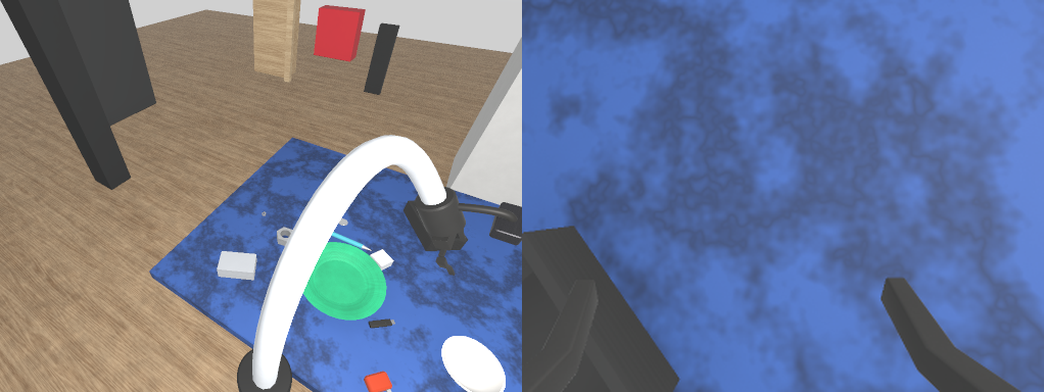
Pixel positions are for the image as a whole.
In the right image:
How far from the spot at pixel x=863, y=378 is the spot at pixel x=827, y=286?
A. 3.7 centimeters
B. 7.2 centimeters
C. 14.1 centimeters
A

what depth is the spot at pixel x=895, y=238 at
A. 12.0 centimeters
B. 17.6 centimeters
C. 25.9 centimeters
B

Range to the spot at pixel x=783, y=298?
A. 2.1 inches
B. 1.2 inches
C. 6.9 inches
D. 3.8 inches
C

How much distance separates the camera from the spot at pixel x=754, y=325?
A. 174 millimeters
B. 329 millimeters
A

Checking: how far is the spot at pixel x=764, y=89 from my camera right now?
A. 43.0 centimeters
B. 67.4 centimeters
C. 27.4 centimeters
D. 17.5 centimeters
D

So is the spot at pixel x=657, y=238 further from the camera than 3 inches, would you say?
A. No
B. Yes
B

